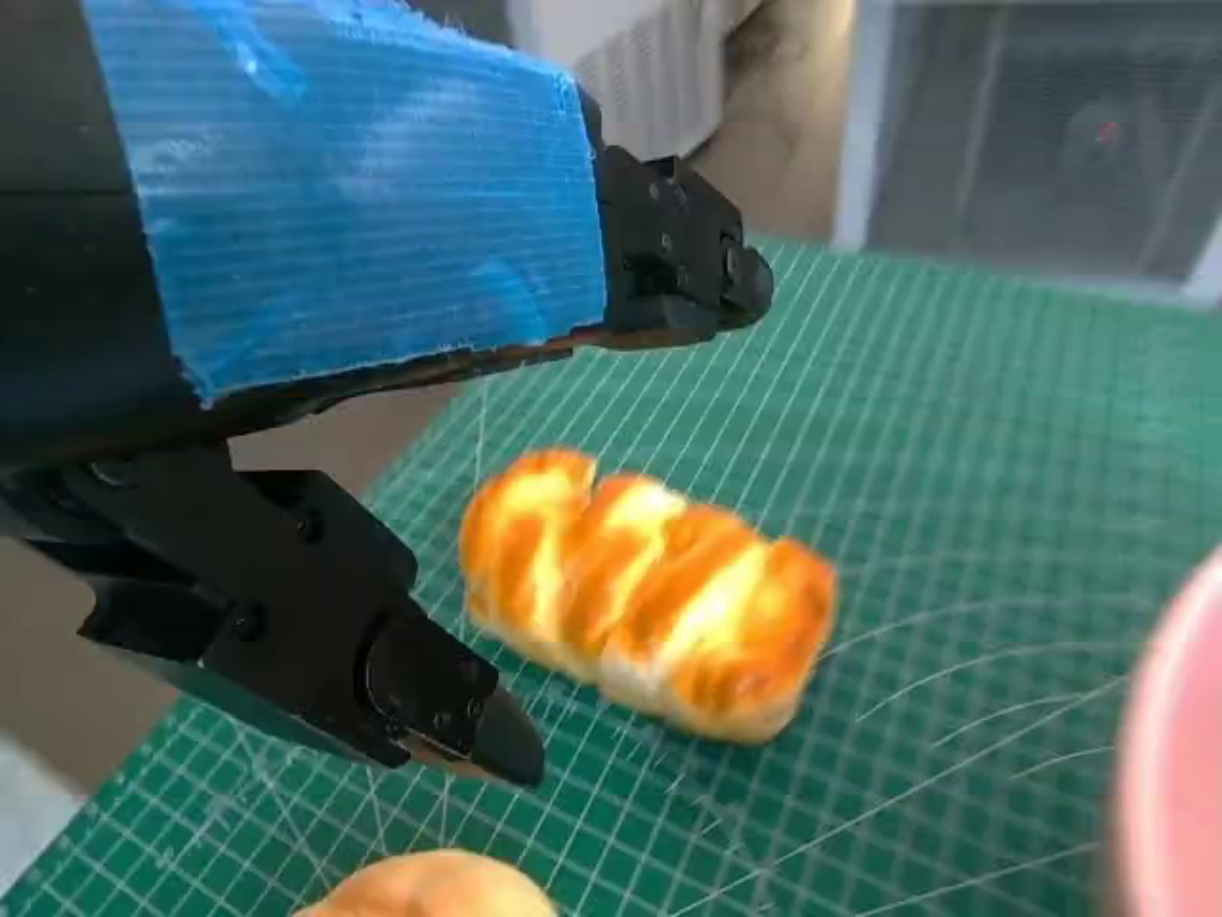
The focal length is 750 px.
Let's figure out how wide the bread located at (638, 591) is.
A: 1.4 inches
B: 6.5 inches
C: 3.9 inches
D: 2.3 inches
Answer: D
Depth estimate for the bread located at (638, 591), please.
A: 4.6 inches
B: 7.9 inches
Answer: B
I'm curious how long the bread located at (638, 591) is.
A: 6.6 inches
B: 2.8 inches
C: 10.2 inches
D: 4.3 inches
Answer: D
